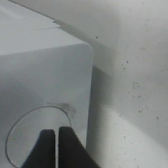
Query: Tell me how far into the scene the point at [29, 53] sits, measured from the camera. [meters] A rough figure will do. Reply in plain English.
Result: The point at [29, 53] has a depth from the camera of 0.11 m.
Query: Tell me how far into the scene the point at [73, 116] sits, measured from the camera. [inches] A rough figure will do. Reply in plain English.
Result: Looking through the camera, the point at [73, 116] is about 5 in away.
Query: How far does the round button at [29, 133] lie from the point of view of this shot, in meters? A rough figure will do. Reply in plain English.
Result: The camera sees the round button at [29, 133] at a depth of 0.12 m.
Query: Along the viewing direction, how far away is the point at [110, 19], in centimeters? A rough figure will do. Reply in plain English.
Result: The point at [110, 19] lies at roughly 14 cm from the camera.
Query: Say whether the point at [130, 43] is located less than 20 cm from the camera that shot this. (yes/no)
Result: Yes
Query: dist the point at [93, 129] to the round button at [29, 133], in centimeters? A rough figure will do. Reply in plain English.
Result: As the crow flies, the point at [93, 129] to the round button at [29, 133] is 6 cm.
